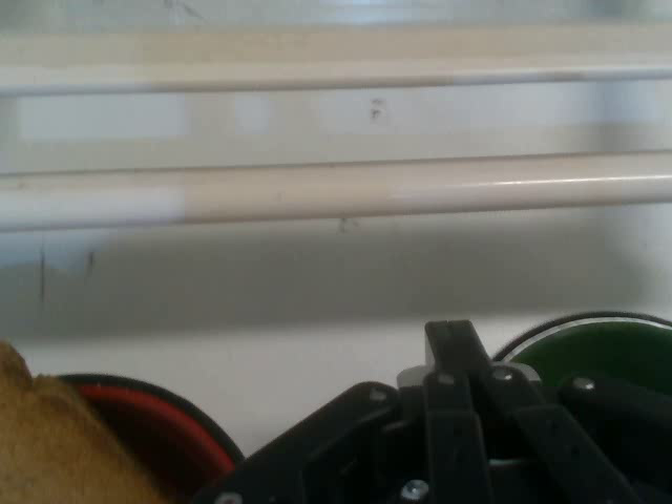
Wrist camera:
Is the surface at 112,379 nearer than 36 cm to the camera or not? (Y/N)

Y

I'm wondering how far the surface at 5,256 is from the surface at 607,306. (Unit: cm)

30.7 cm

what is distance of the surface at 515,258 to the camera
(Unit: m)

0.333 m

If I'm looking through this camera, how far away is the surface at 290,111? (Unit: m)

0.371 m

